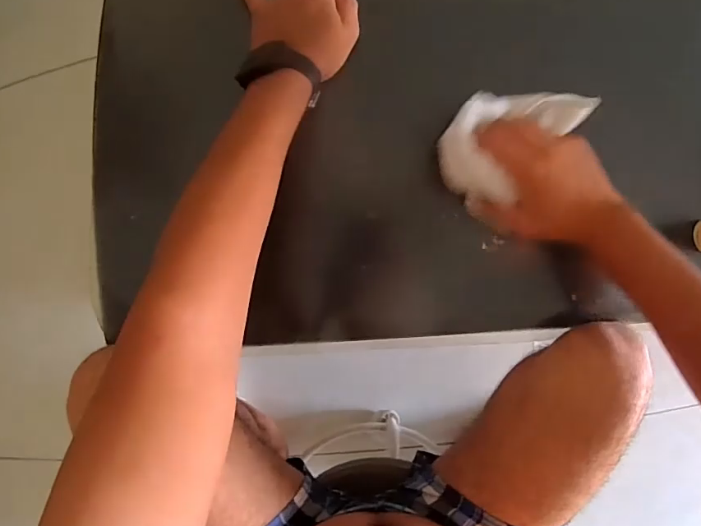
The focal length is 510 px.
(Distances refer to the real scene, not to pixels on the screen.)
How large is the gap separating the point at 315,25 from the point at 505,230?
0.260 metres

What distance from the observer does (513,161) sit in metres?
0.419

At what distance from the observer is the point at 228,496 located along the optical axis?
452 millimetres

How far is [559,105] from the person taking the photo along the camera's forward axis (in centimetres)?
46.4

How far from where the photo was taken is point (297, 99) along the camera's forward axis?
1.336 ft

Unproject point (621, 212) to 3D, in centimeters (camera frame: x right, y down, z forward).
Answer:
(22.9, -4.9, 38.9)

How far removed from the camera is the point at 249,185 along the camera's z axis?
0.339 metres

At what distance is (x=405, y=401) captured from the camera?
85.2 cm

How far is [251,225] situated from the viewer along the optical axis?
0.339m

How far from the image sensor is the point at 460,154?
0.438 meters

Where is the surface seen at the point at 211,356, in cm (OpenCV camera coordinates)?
(-8.0, 5.2, 28.0)

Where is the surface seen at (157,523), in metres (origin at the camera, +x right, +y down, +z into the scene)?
(-0.098, 0.121, 0.209)

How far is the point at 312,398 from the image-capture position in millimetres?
914

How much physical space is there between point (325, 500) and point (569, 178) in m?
0.469
